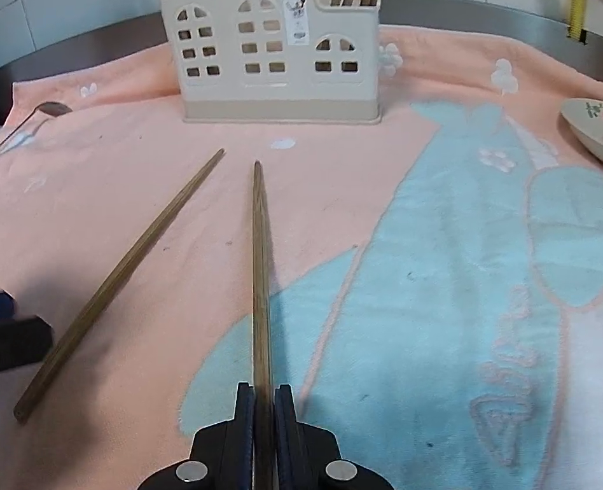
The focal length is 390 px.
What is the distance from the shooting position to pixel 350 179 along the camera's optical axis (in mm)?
260

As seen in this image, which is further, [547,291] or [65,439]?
[547,291]

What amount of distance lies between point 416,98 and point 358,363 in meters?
0.34

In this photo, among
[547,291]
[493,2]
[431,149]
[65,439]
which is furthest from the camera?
[493,2]

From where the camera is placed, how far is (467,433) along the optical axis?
0.12 m

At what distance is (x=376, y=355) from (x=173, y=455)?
0.09 metres

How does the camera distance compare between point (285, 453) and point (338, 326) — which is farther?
point (338, 326)

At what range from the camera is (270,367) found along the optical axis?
0.14 metres

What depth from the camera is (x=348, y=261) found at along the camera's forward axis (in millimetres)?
195

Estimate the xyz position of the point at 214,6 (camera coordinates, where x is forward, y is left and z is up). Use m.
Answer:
(0.286, 0.067, 0.207)

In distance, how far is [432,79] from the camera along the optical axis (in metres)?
0.42

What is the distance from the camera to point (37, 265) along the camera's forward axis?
0.21 metres

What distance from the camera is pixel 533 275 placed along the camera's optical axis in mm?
180

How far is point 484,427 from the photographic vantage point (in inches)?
4.82

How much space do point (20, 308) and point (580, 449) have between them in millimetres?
283

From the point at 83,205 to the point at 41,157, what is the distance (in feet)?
0.53

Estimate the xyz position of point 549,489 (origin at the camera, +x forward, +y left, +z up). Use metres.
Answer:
(0.099, -0.092, -0.081)

